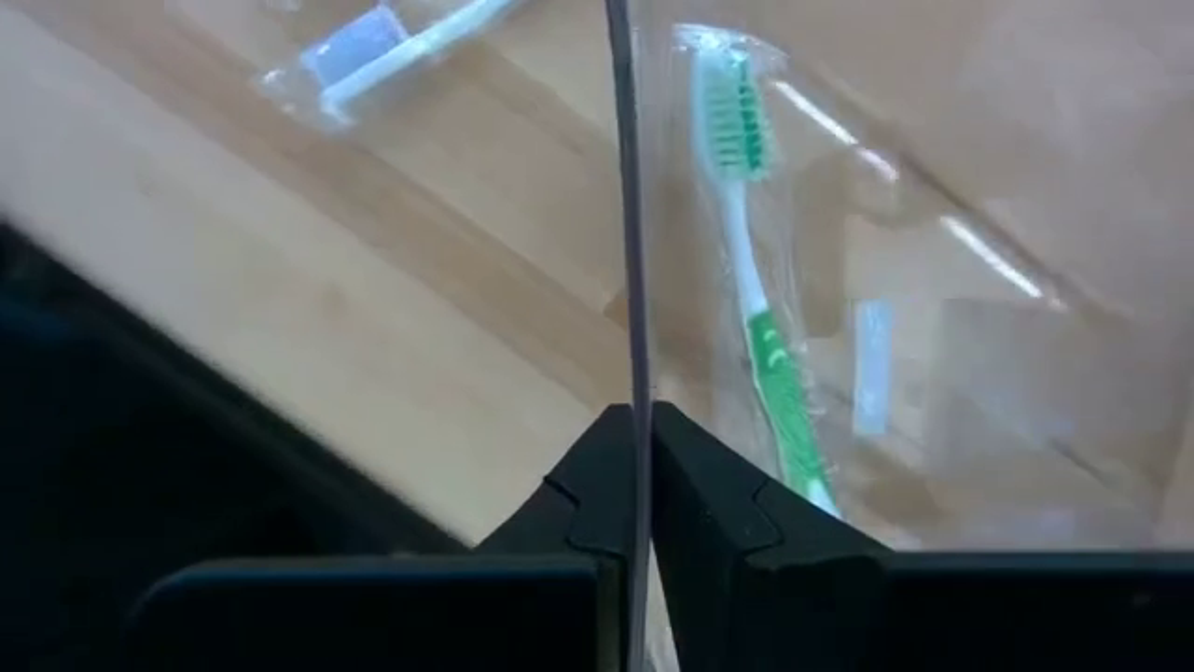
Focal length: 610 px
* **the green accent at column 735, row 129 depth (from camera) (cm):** 16
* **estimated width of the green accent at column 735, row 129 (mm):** 15
